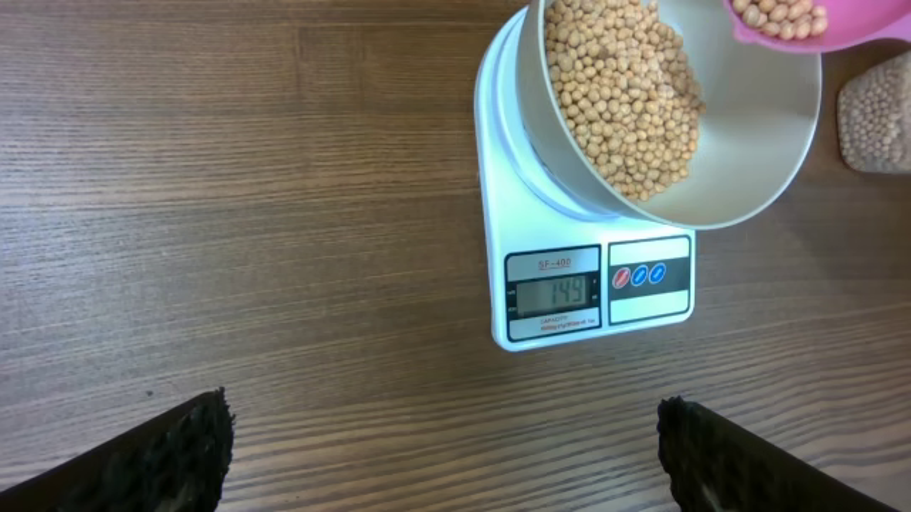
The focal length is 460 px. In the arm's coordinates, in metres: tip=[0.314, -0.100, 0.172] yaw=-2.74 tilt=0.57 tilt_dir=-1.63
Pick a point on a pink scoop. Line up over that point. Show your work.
Pink scoop: at (864, 20)
Spot straight below the gripper: (368, 327)
Error right in the picture ≈ 0.168 m
Error up in the picture ≈ 0.130 m
Picture right, in the arm's axes = (cos(yaw), sin(yaw)) = (cos(-2.74), sin(-2.74)) = (-0.920, -0.391)
Picture up, in the arm's axes = (-sin(yaw), cos(yaw)) = (0.391, -0.920)
Move = error right · picture right + error up · picture up = 0.168 · (-0.920, -0.391) + 0.130 · (0.391, -0.920) = (-0.104, -0.185) m
New position = tip + move = (0.314, -0.100) + (-0.104, -0.185) = (0.210, -0.285) m
Distance to move = √((-0.104)² + (-0.185)²) = 0.212 m
Lined up before the move (within 0.02 m)? 0.212 ≥ 0.02, so no
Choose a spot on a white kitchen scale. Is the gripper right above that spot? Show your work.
White kitchen scale: at (590, 268)
Spot straight below the gripper: (368, 327)
Error right in the picture ≈ 0.135 m
Error up in the picture ≈ 0.037 m
Picture right, in the arm's axes = (cos(yaw), sin(yaw)) = (cos(-2.74), sin(-2.74)) = (-0.920, -0.391)
Picture up, in the arm's axes = (-sin(yaw), cos(yaw)) = (0.391, -0.920)
Move = error right · picture right + error up · picture up = 0.135 · (-0.920, -0.391) + 0.037 · (0.391, -0.920) = (-0.110, -0.087) m
New position = tip + move = (0.314, -0.100) + (-0.110, -0.087) = (0.204, -0.187) m
Distance to move = √((-0.110)² + (-0.087)²) = 0.140 m
Lined up (within 0.02 m)? 0.140 ≥ 0.02, so no
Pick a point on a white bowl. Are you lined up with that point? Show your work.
White bowl: at (760, 83)
Spot straight below the gripper: (368, 327)
Error right in the picture ≈ 0.212 m
Error up in the picture ≈ 0.144 m
Picture right, in the arm's axes = (cos(yaw), sin(yaw)) = (cos(-2.74), sin(-2.74)) = (-0.920, -0.391)
Picture up, in the arm's axes = (-sin(yaw), cos(yaw)) = (0.391, -0.920)
Move = error right · picture right + error up · picture up = 0.212 · (-0.920, -0.391) + 0.144 · (0.391, -0.920) = (-0.139, -0.215) m
New position = tip + move = (0.314, -0.100) + (-0.139, -0.215) = (0.175, -0.315) m
Distance to move = √((-0.139)² + (-0.215)²) = 0.256 m
Lined up (within 0.02 m)? 0.256 ≥ 0.02, so no
